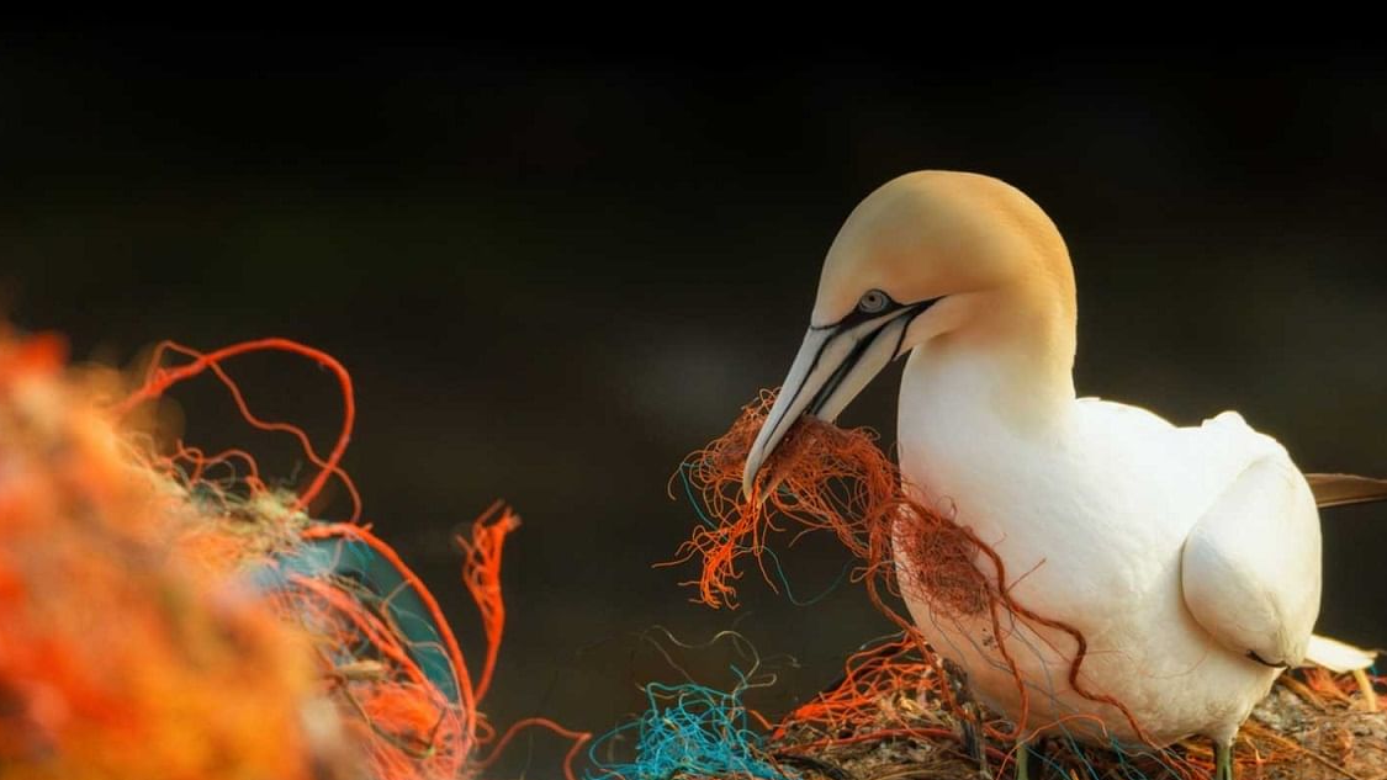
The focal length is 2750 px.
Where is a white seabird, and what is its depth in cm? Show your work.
Location: (1067, 481)
Endpoints: (848, 219), (1256, 698)
Size in pixels = √((1256 − 848)² + (698 − 219)²) = 629 px
Actual size ≈ 32.0 cm
Distance from the camera = focal length × actual size ÷ size in pixels = 2750 × 32.0 ÷ 629 = 139.9 cm
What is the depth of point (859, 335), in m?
1.37
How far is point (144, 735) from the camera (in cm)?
85.5
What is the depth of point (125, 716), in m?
0.85
